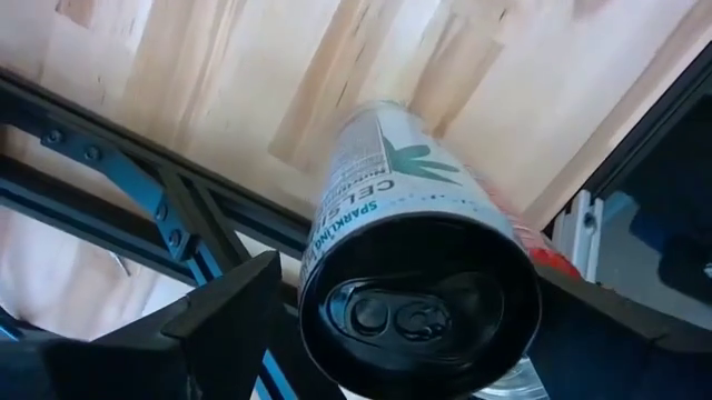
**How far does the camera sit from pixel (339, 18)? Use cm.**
19.5 cm

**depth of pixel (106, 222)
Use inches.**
9.2 in

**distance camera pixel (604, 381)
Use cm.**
6.7 cm

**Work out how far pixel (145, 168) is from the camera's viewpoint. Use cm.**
19.8 cm

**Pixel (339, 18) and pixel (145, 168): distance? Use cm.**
13.5 cm

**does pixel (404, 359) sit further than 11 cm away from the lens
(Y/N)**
N

